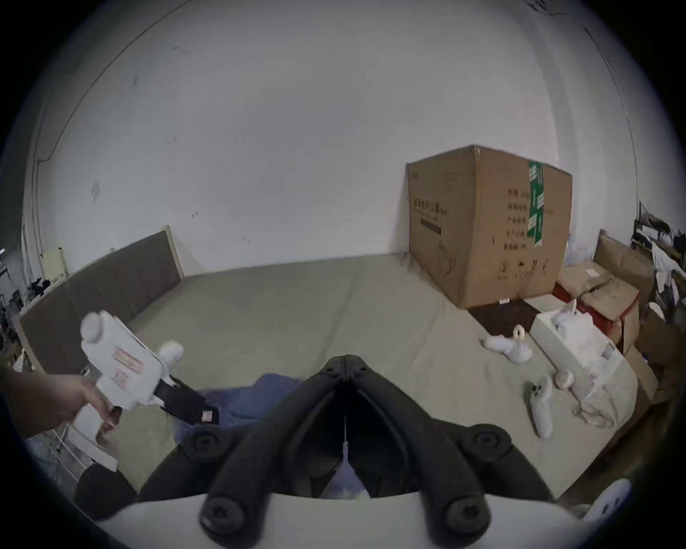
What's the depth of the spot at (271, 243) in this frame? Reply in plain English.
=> The spot at (271, 243) has a depth from the camera of 1101 millimeters.
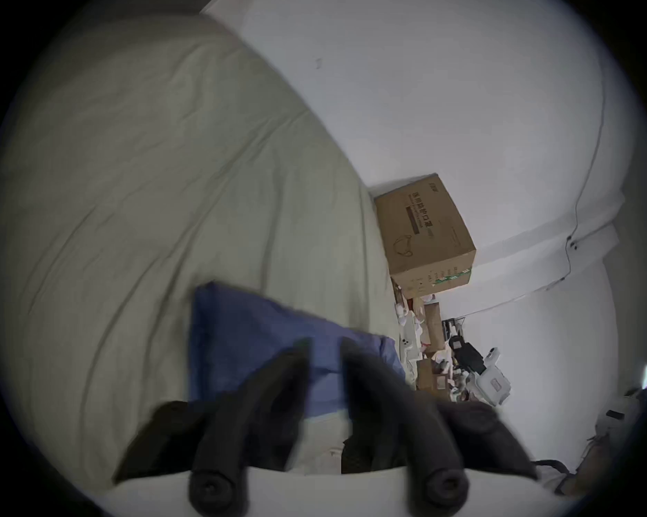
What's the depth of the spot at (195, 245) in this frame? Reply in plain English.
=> The spot at (195, 245) has a depth from the camera of 182 millimeters.
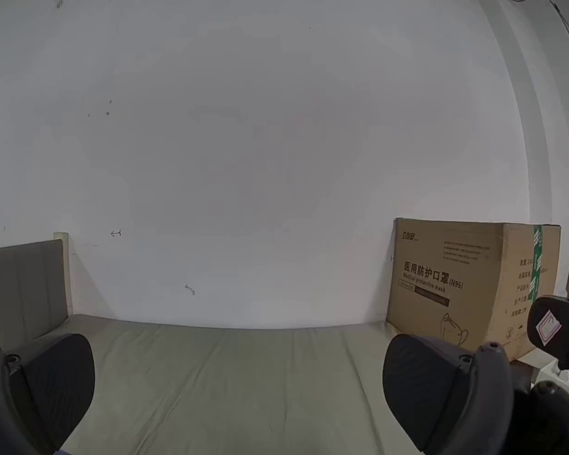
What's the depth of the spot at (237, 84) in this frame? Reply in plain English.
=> The spot at (237, 84) has a depth from the camera of 1007 millimeters.
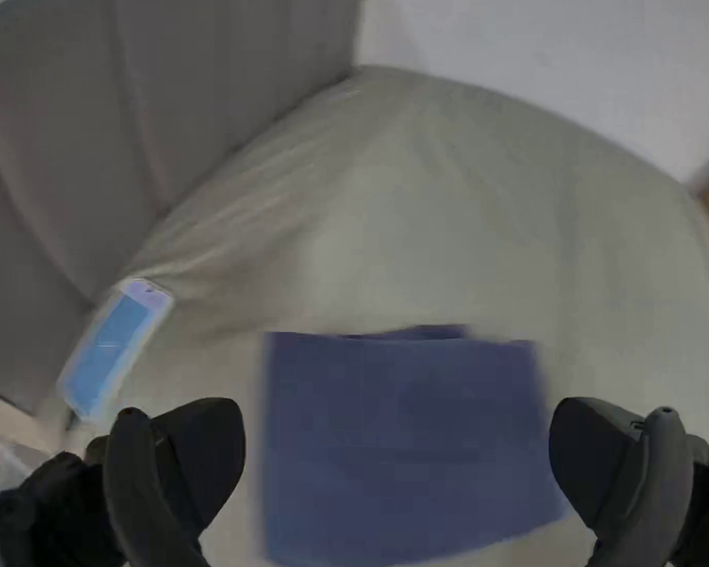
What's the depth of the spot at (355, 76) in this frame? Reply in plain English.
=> The spot at (355, 76) has a depth from the camera of 634 millimeters.
